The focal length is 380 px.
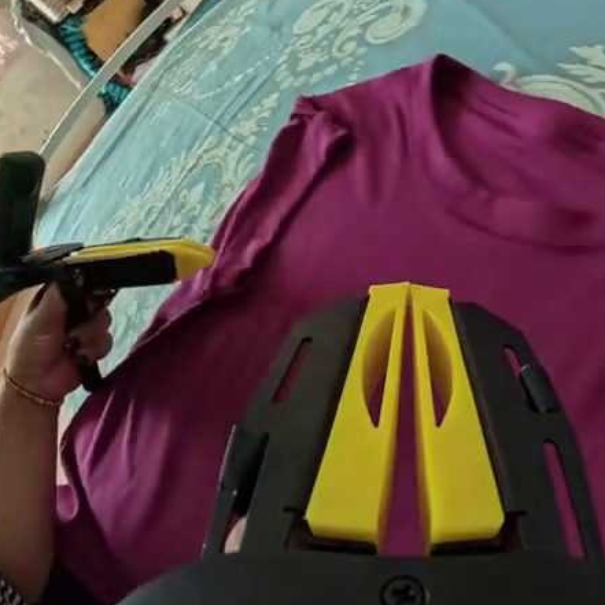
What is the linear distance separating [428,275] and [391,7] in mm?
532

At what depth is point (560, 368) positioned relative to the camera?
0.239 metres

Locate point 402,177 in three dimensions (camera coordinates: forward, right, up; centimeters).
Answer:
(38.9, 10.3, 13.5)

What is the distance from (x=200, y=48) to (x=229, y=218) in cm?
75.8

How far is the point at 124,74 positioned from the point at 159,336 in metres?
3.119

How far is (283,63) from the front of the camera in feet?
2.147

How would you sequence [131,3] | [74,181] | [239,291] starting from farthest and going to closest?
[131,3] > [74,181] > [239,291]

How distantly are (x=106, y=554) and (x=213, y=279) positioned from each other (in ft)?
1.378

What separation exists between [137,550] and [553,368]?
0.522 metres

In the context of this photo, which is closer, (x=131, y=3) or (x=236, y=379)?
(x=236, y=379)

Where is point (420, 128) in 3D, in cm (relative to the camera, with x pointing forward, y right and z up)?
(38.7, 12.3, 19.5)

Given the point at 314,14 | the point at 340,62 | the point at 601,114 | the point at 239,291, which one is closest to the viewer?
the point at 601,114

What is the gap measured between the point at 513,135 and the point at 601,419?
28.1cm

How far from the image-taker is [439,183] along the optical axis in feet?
1.174

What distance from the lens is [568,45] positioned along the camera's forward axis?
1.055ft

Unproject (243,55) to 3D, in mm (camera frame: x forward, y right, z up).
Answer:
(773, -160, 544)

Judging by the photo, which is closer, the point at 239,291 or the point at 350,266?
the point at 350,266

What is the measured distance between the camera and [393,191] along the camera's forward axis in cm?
39.0

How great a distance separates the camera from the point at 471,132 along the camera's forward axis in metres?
0.356

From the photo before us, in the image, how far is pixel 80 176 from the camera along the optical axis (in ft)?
3.555

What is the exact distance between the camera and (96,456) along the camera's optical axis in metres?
0.526

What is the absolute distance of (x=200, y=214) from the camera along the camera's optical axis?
1.962ft

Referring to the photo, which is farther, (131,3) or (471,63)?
(131,3)
